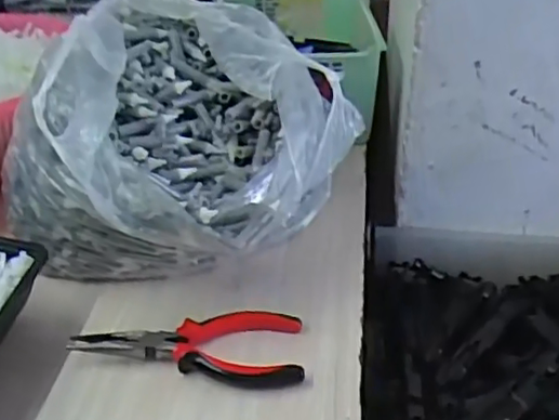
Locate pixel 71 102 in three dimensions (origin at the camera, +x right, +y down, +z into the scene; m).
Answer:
(-0.149, -0.077, 0.480)

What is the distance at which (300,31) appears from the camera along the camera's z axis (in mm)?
1080

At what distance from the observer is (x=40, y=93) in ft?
1.591

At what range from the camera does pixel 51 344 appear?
0.496 meters

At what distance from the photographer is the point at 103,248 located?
1.669ft

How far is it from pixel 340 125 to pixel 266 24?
0.116 m

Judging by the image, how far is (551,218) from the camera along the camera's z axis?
2.332 ft

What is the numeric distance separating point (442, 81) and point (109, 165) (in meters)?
0.342

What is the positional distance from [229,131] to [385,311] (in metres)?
0.268

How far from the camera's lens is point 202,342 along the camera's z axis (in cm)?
47.6

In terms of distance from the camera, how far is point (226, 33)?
57.5cm

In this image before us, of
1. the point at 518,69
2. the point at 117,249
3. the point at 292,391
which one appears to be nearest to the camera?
the point at 292,391

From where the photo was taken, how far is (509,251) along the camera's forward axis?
28.39 inches

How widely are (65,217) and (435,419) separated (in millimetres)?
364

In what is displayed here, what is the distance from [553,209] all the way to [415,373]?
0.744 ft

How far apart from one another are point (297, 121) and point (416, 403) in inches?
11.00

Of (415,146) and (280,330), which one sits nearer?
(280,330)

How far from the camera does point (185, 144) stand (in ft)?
1.760

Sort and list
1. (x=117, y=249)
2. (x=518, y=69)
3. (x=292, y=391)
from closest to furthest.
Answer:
(x=292, y=391) → (x=117, y=249) → (x=518, y=69)

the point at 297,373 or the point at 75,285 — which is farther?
the point at 75,285

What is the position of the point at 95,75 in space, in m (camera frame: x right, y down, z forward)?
(-0.134, -0.098, 0.491)

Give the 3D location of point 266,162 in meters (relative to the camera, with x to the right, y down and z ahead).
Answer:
(-0.010, -0.036, 0.523)
